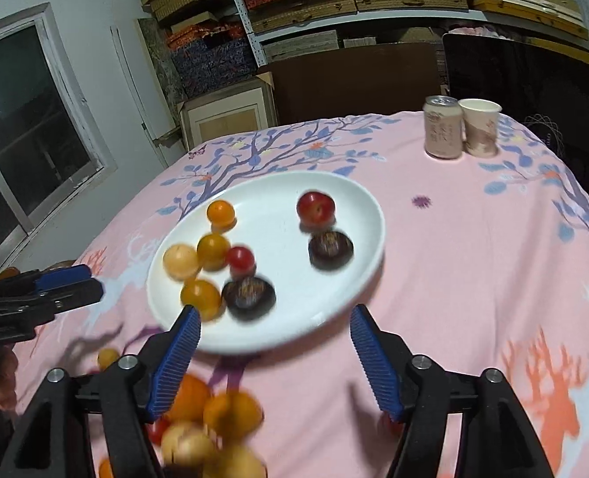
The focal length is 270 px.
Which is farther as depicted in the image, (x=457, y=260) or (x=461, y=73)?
(x=461, y=73)

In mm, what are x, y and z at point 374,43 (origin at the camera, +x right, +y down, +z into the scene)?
(394, -922, 992)

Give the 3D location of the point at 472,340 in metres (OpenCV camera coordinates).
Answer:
(0.136, 0.076, 0.162)

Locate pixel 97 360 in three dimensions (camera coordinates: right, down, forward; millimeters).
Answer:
(-224, 141, 225)

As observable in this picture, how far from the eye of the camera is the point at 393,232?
27.7 centimetres

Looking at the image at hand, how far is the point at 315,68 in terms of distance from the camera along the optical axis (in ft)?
3.676

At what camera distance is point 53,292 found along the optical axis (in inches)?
5.00

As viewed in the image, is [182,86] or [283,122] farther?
[182,86]

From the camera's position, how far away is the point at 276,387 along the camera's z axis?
18.1cm

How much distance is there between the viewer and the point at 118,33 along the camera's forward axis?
0.954m

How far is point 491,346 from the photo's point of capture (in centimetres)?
14.8

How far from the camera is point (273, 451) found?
0.142 metres

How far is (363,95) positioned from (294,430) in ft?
4.296

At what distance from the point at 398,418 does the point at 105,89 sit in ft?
5.464

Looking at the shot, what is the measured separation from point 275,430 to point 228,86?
1561 millimetres

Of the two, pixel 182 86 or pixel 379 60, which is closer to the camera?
pixel 379 60

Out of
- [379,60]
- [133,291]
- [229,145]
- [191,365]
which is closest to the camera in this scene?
[191,365]

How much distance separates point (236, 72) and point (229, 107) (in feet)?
0.803

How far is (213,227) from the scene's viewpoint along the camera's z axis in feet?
1.128

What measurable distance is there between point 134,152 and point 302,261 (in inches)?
57.78

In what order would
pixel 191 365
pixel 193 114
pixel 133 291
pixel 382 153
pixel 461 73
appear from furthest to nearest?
pixel 193 114 > pixel 461 73 > pixel 382 153 > pixel 133 291 > pixel 191 365

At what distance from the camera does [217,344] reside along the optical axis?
18.2 cm

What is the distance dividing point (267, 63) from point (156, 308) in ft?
4.559
